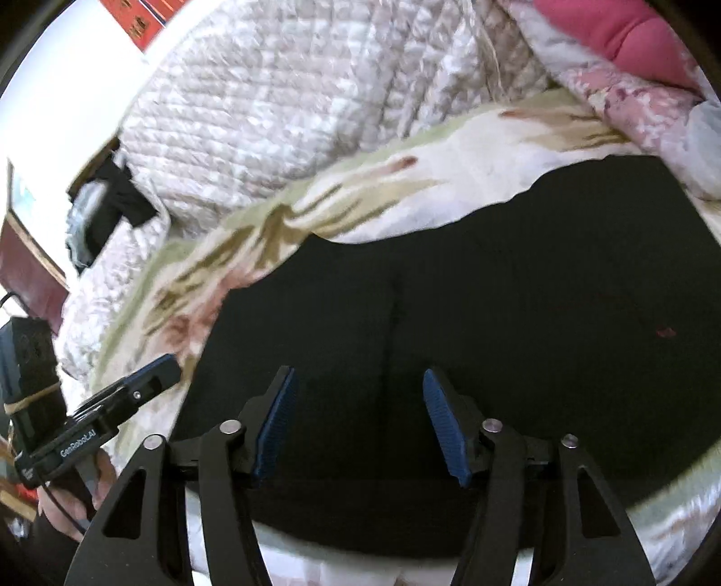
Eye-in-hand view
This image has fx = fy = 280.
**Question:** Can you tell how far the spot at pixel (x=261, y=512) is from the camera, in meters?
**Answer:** 0.120 meters

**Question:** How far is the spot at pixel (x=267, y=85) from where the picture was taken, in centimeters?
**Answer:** 37.5 centimeters

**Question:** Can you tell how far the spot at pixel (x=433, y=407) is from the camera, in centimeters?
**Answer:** 10.3 centimeters

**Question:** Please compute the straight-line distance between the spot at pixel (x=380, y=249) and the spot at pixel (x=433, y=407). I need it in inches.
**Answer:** 5.2 inches

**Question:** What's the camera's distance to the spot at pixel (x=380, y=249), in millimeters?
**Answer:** 204 millimeters

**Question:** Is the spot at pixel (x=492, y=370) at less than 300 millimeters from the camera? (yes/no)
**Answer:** yes

